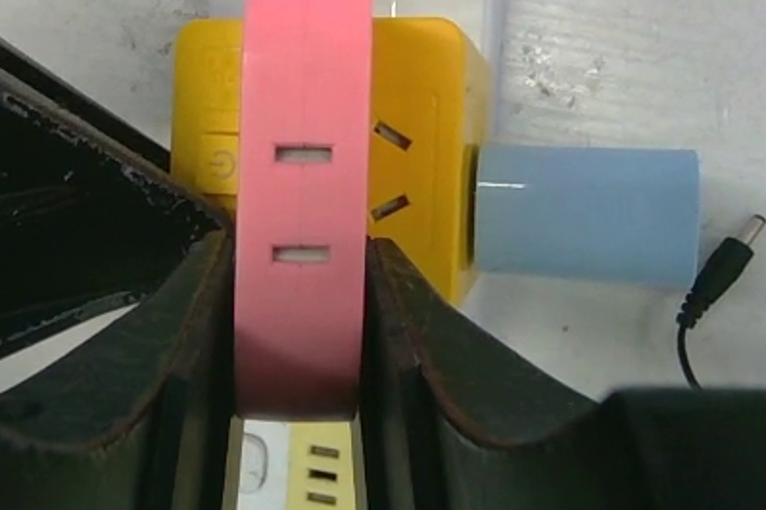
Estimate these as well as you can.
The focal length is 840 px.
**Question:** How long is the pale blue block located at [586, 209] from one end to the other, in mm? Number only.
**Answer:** 41

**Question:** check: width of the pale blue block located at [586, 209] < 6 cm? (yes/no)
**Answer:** yes

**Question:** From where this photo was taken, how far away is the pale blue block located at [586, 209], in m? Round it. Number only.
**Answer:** 0.16

